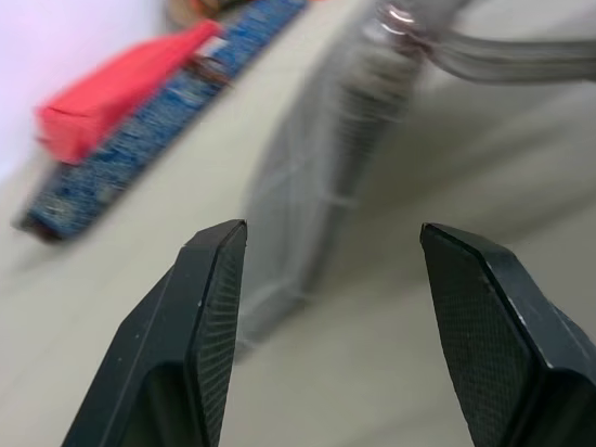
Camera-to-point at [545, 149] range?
17.3 centimeters
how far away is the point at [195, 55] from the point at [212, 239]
38.7 centimeters
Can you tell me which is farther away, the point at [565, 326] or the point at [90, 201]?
The point at [90, 201]
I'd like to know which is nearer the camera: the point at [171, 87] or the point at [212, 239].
The point at [212, 239]
